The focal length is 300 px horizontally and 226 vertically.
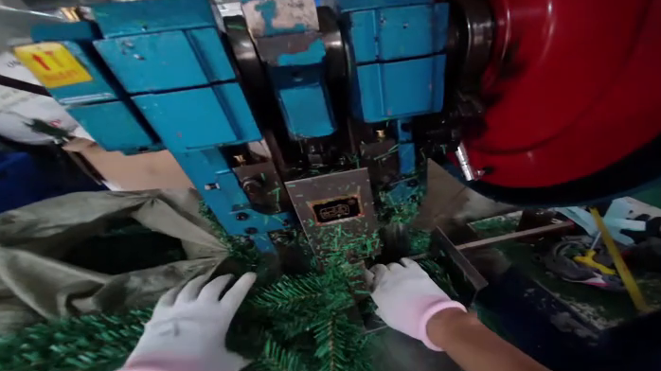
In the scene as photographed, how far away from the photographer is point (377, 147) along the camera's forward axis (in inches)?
11.16

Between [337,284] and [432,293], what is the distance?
0.121m

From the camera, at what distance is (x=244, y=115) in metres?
0.192

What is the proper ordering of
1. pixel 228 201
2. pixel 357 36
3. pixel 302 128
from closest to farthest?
pixel 357 36 < pixel 302 128 < pixel 228 201

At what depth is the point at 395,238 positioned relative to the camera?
1.560ft

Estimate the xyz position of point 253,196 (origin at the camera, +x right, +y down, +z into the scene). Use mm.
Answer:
(-74, 15, 297)

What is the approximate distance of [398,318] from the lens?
337 millimetres

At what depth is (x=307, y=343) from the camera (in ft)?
1.311

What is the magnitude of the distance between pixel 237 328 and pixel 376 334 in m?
0.188

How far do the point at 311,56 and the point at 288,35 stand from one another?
0.057ft

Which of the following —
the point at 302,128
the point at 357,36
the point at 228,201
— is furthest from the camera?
the point at 228,201

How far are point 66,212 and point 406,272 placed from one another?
87.2 cm

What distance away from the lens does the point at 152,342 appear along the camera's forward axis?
0.297 meters

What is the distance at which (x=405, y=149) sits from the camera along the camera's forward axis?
28.5cm

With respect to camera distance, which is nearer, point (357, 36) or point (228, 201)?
point (357, 36)

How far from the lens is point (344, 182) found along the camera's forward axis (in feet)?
0.820

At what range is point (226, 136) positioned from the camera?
0.191 meters

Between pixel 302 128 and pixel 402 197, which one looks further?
pixel 402 197

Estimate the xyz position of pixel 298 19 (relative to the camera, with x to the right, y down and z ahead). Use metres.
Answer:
(-0.016, -0.117, 0.167)

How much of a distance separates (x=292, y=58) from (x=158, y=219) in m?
0.728

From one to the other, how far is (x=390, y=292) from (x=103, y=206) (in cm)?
81.5

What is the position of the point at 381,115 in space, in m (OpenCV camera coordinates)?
(0.035, -0.063, 0.203)

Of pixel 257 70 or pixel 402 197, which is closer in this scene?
pixel 257 70
